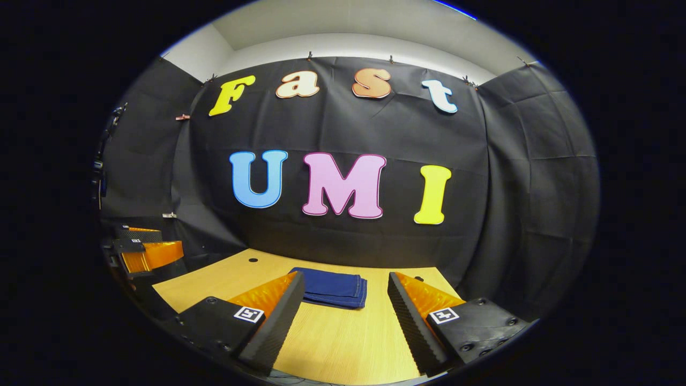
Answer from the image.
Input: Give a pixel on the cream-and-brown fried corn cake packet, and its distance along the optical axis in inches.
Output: Not in this picture
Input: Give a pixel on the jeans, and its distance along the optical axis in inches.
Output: column 332, row 286, 24.0 inches
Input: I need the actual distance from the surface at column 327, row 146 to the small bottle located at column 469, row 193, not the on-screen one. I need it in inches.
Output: No small bottle in this image
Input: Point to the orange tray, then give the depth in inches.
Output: Not in view
